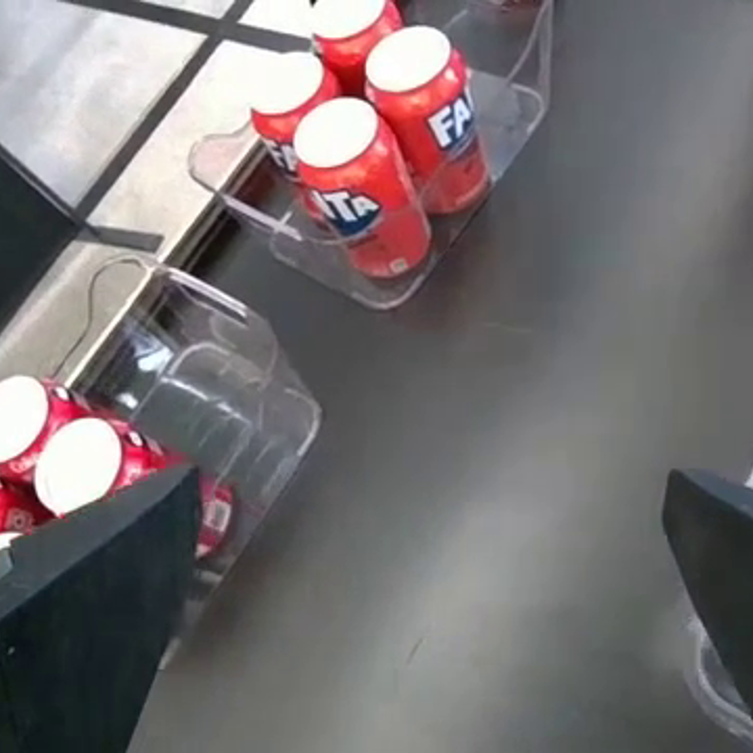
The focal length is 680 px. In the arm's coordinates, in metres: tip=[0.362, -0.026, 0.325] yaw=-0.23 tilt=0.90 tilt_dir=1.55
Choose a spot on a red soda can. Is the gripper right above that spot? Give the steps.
Red soda can: at (350, 157)
Going straight down, the gripper lands at: (535, 693)
Offset right in the picture ≈ -0.071 m
Offset up in the picture ≈ 0.284 m
Picture right, in the arm's axes = (cos(yaw), sin(yaw)) = (cos(-0.23), sin(-0.23)) = (0.974, -0.228)
Picture up, in the arm's axes = (-sin(yaw), cos(yaw)) = (0.228, 0.974)
Move = offset right * picture right + offset up * picture up = -0.071 * (0.974, -0.228) + 0.284 * (0.228, 0.974) = (-0.004, 0.293) m
Target = tip + move = (0.362, -0.026) + (-0.004, 0.293) = (0.358, 0.267) m
Distance to move = sqrt((-0.004)^2 + 0.293^2) = 0.293 m
Lined up (within 0.02 m)? 0.293 >= 0.02, so no
